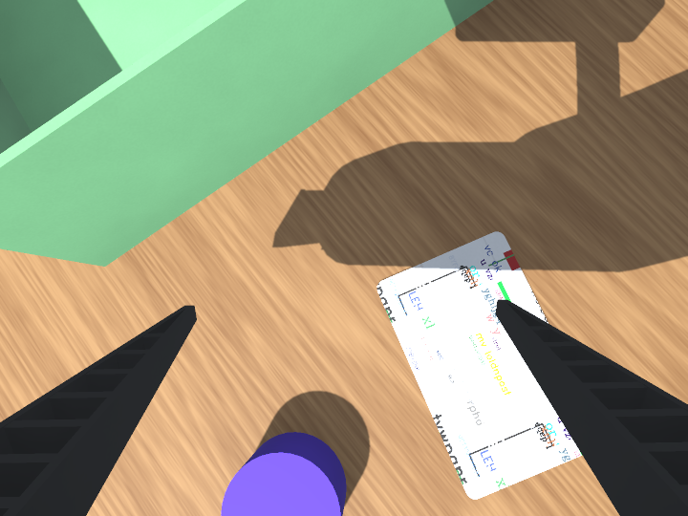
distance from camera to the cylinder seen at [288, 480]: 13.2 centimeters
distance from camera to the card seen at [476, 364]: 15.3 centimeters
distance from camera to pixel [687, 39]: 16.4 centimeters
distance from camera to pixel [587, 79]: 16.5 centimeters
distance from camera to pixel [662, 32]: 16.5 centimeters
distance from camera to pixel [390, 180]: 16.6 centimeters
